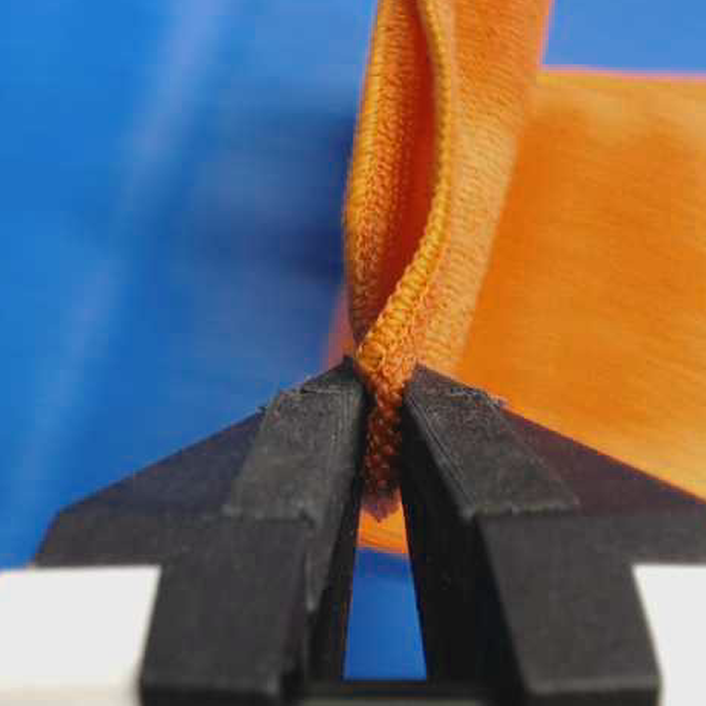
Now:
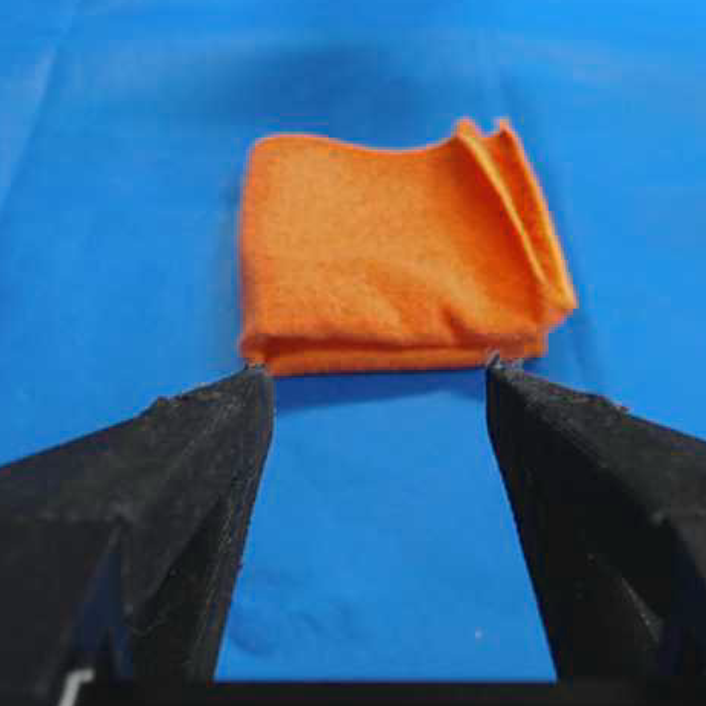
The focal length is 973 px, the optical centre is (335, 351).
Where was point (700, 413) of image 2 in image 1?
out of view
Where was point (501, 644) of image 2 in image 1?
out of view
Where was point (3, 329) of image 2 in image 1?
[159, 413]
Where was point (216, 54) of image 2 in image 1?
out of view
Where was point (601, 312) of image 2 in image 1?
out of view
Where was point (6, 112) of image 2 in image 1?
out of view
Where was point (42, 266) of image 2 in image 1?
[229, 275]
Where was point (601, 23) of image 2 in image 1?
out of view
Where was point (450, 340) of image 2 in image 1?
out of view
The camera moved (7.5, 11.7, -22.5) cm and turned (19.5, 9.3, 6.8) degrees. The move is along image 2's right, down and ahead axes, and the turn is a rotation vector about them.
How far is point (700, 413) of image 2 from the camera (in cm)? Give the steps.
Match in image 1: out of view, so can't triangulate
Estimated depth ≈ 41.0 cm
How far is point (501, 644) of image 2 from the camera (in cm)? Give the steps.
Match in image 1: out of view, so can't triangulate
Estimated depth ≈ 34.2 cm
